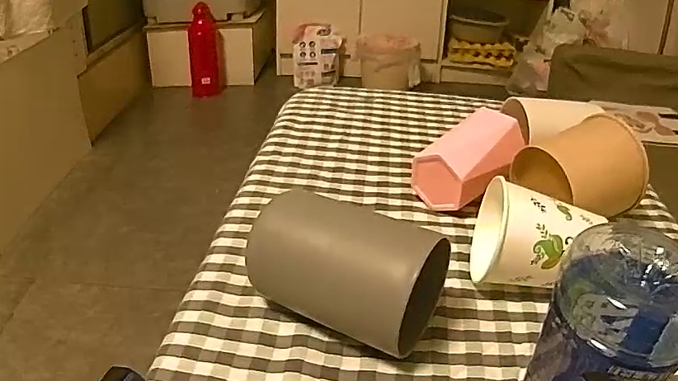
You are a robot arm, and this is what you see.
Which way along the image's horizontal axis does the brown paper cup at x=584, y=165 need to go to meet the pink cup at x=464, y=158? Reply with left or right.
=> Left.
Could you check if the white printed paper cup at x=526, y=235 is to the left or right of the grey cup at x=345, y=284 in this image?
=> Right.
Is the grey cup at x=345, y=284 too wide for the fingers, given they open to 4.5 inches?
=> Nope.
